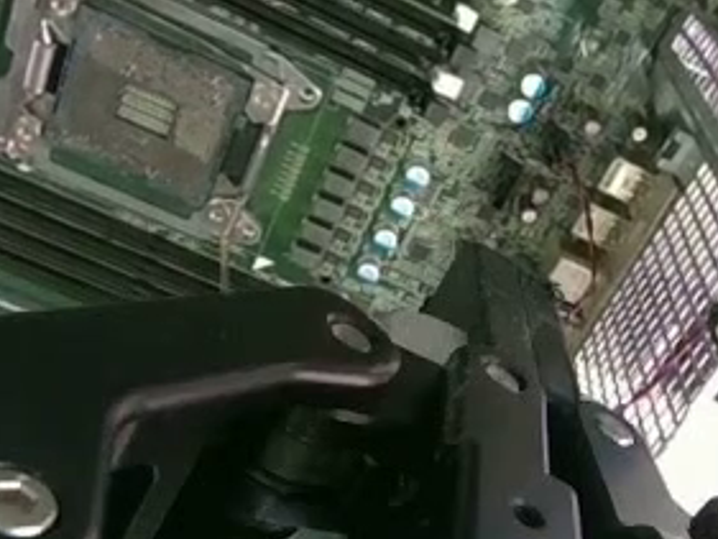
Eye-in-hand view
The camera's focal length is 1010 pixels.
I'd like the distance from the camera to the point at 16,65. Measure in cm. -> 34.1 centimeters.
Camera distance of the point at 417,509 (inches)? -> 4.0 inches.
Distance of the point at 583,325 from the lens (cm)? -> 34.1 centimeters.
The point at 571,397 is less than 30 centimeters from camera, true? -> Yes.
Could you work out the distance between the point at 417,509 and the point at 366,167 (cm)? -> 26.2 centimeters.
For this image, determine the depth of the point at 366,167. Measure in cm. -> 35.6 centimeters.
